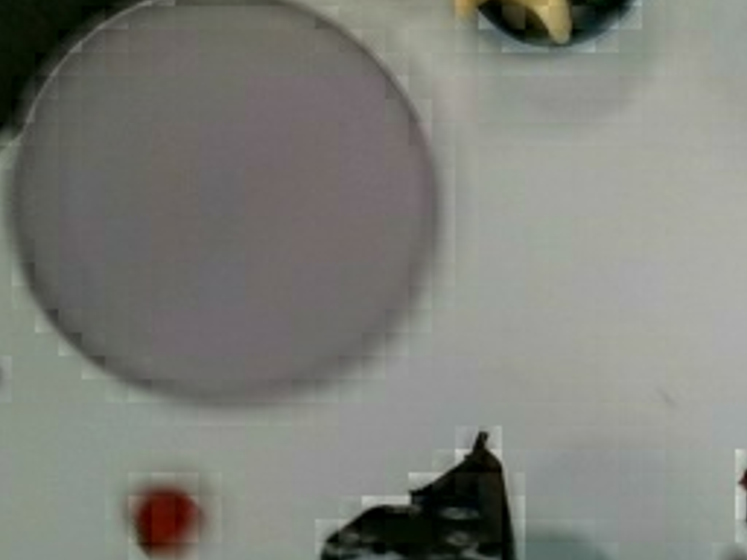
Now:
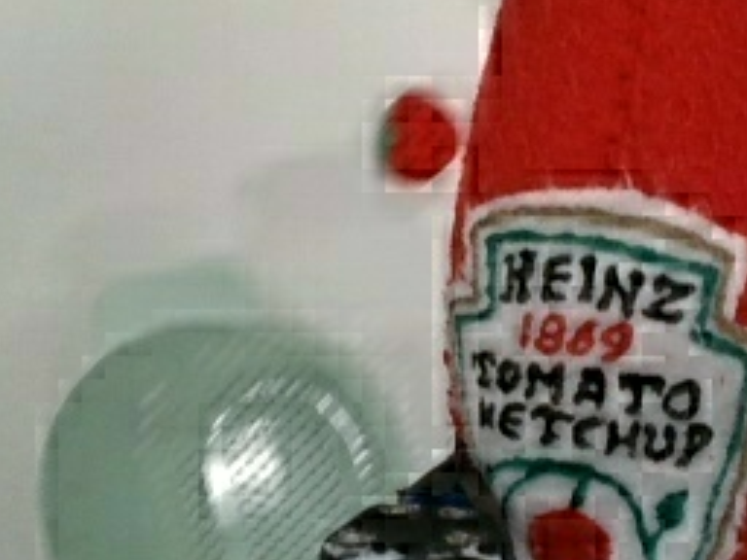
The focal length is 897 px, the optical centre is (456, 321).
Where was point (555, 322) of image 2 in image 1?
out of view
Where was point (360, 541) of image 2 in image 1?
on the gripper
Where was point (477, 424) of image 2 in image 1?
moved
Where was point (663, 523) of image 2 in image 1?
out of view
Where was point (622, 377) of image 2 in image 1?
out of view
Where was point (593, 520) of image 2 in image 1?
out of view
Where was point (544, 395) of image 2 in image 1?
out of view
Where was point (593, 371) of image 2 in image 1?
out of view
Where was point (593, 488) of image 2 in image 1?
out of view
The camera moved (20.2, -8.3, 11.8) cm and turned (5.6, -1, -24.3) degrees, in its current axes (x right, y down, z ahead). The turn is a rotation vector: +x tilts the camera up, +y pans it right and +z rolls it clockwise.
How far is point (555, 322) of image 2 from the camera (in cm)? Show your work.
Match in image 1: out of view, so can't triangulate
Depth by eye ≈ 13.2 cm
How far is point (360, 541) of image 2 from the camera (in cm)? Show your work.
Match in image 1: it moves with the camera, so can't triangulate
Depth by eye ≈ 12.4 cm
